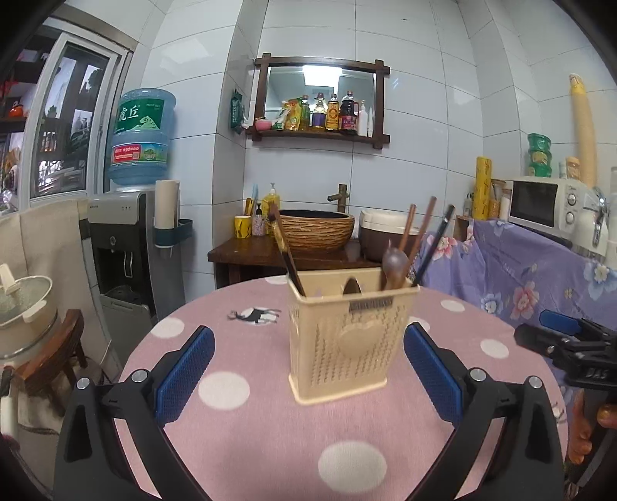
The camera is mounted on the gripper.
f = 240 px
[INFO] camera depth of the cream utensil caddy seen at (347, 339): 23.5cm
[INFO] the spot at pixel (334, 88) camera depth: 108.2cm
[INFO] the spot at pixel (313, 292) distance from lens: 28.1cm
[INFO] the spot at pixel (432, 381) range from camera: 7.6cm
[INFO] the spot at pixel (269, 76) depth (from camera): 106.5cm
